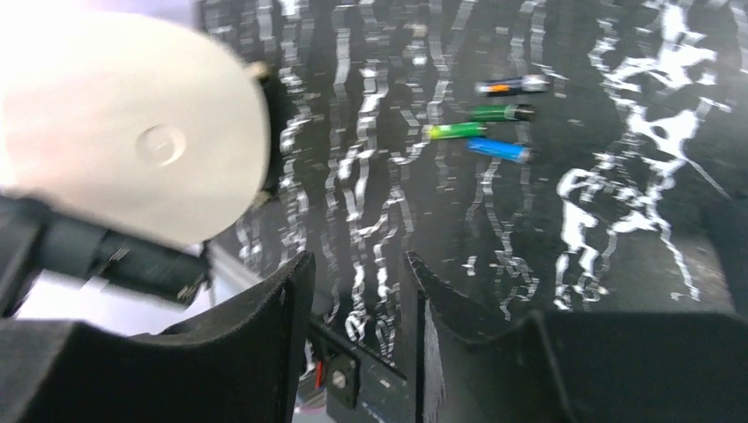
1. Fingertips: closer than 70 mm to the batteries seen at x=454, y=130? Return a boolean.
False
